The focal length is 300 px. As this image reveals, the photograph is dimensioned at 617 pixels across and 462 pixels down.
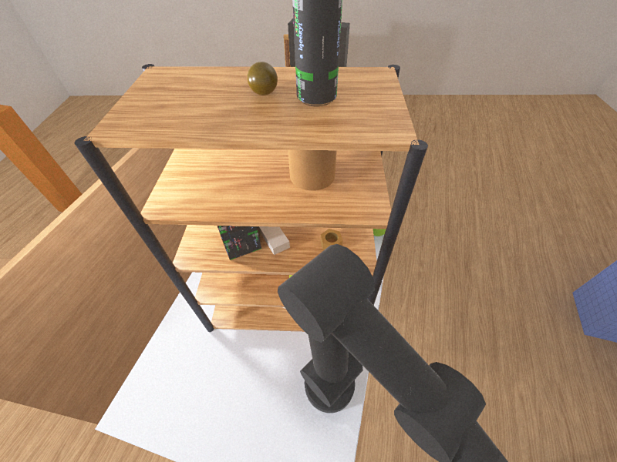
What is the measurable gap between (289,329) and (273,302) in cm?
14.1

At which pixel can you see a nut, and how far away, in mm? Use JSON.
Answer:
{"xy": [328, 236], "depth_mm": 595}

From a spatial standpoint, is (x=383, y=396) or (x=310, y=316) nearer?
(x=310, y=316)

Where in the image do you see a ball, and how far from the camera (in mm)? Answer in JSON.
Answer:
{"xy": [262, 78], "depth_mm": 383}

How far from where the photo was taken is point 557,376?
151.7 centimetres

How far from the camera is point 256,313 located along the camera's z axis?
0.798m

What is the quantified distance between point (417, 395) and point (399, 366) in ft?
0.153

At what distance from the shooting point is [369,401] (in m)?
1.458

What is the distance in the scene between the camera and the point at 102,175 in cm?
38.0

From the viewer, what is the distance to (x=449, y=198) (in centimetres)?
232.1

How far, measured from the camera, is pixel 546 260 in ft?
6.401

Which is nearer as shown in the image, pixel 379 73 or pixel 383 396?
pixel 379 73

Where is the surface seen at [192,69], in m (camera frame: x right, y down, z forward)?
(-0.178, -0.248, 0.468)

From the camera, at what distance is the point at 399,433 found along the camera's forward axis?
1.374 meters

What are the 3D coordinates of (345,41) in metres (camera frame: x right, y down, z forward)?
(0.200, -1.035, 1.666)

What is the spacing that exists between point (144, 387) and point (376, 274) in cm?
59.2

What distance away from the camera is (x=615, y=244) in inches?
79.70

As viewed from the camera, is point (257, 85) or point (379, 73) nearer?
point (257, 85)

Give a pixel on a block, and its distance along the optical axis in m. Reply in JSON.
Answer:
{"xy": [274, 239], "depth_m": 0.580}
